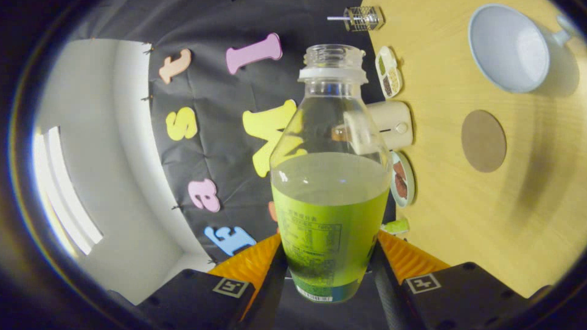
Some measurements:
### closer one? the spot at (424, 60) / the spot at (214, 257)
The spot at (424, 60)

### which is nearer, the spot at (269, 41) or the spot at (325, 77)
The spot at (325, 77)

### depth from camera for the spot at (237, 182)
95.8 centimetres

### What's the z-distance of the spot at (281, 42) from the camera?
67.7 centimetres

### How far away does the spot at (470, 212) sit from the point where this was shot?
22.7 centimetres

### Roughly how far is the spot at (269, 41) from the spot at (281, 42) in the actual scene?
5.9 centimetres

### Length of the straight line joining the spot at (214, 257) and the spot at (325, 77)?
159.1 centimetres

